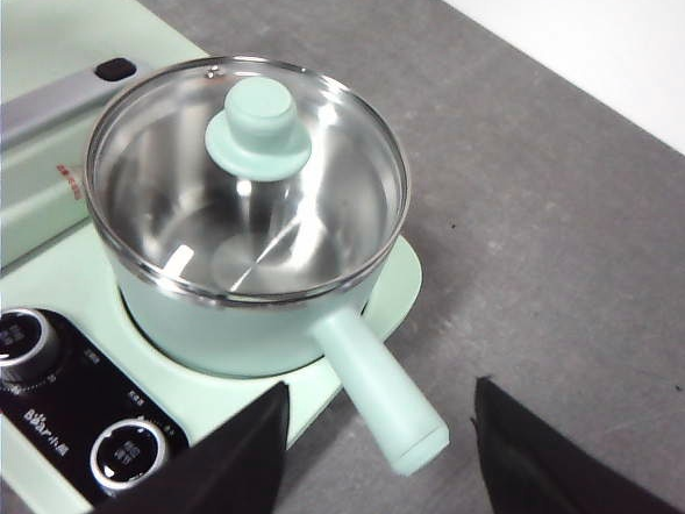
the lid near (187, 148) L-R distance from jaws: left: 11 cm
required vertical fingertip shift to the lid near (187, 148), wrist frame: up: 3 cm
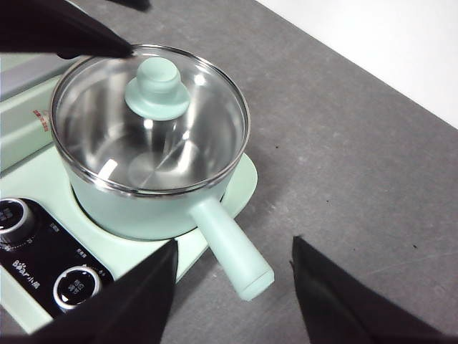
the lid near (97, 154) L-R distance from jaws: left: 11 cm
